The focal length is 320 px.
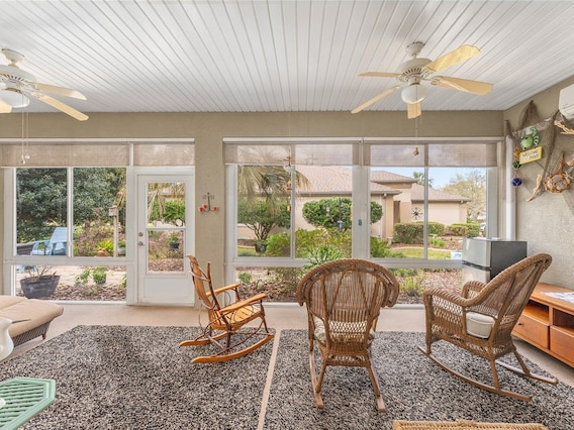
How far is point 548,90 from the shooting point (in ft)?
11.0

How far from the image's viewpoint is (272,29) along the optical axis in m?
2.46

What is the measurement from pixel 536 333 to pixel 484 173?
83.2 inches

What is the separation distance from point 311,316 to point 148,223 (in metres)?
2.96

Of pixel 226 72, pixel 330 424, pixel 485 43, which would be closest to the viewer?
pixel 330 424

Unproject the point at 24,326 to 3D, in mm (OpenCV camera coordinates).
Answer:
(-2389, 1020, 3047)

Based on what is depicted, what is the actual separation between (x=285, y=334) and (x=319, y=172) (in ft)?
6.93

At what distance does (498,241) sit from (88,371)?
163 inches

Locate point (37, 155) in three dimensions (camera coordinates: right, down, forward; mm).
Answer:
(-3283, -780, 4402)

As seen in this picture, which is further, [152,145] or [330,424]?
[152,145]

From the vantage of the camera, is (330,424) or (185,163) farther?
(185,163)

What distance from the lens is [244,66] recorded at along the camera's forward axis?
3011mm

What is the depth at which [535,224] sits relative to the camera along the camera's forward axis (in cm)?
358

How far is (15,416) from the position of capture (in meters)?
1.73

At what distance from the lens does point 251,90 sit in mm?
3555

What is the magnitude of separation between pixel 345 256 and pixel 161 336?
2.32 meters

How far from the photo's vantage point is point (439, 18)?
90.2 inches

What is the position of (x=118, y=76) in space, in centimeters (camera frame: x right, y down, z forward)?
(-166, -138, 327)

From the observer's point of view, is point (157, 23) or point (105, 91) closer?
point (157, 23)

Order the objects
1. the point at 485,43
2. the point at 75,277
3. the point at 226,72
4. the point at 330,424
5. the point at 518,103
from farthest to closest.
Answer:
the point at 75,277 → the point at 518,103 → the point at 226,72 → the point at 485,43 → the point at 330,424

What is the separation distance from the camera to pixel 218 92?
3.62 m

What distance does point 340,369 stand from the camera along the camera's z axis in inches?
107

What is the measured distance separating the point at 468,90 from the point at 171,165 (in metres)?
3.51
